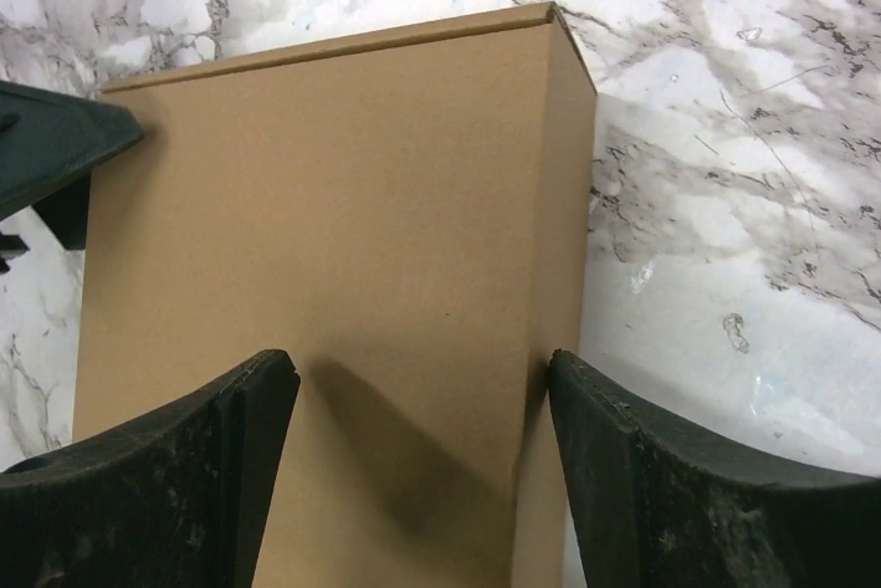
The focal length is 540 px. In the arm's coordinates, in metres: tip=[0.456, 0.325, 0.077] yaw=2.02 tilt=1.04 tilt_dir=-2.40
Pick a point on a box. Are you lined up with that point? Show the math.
Box: at (339, 209)
Where the gripper would land if lowered vertically: (418, 361)
Offset right in the picture ≈ -0.023 m
Offset up in the picture ≈ 0.044 m
Picture right, in the arm's axes = (cos(yaw), sin(yaw)) = (cos(2.02), sin(2.02)) = (-0.434, 0.901)
Picture up, in the arm's axes = (-sin(yaw), cos(yaw)) = (-0.901, -0.434)
Move = offset right × picture right + offset up × picture up = -0.023 × (-0.434, 0.901) + 0.044 × (-0.901, -0.434) = (-0.030, -0.040) m
Target = tip + move = (0.456, 0.325) + (-0.030, -0.040) = (0.426, 0.285) m
Length of the move = √((-0.030)² + (-0.040)²) = 0.050 m
Lined up (within 0.02 m)? 0.050 ≥ 0.02, so no
